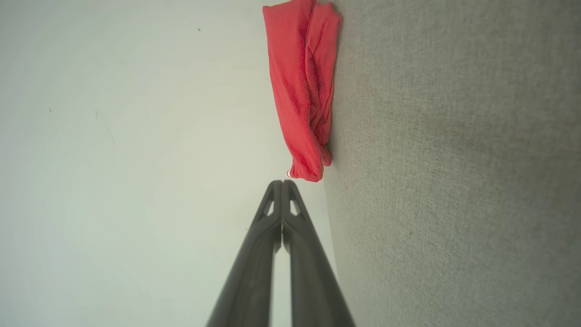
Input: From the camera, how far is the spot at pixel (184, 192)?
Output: It's 62.0 cm away.
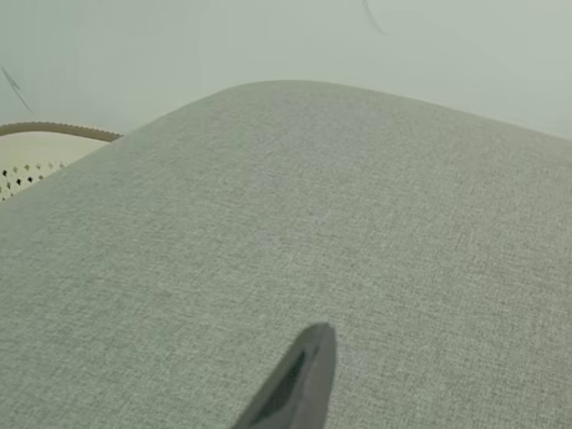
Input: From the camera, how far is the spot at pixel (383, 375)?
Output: It's 21.0 cm away.
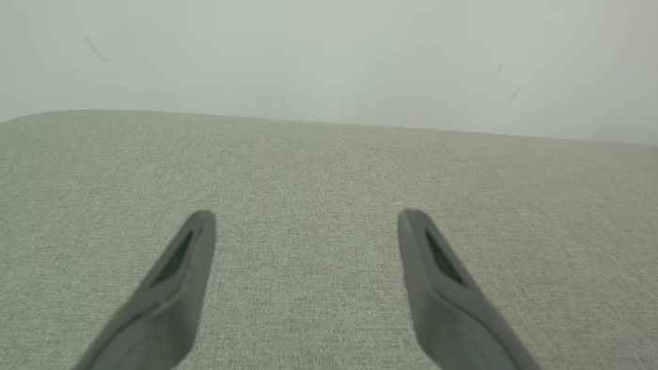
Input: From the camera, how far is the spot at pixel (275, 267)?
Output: It's 25.4 cm away.
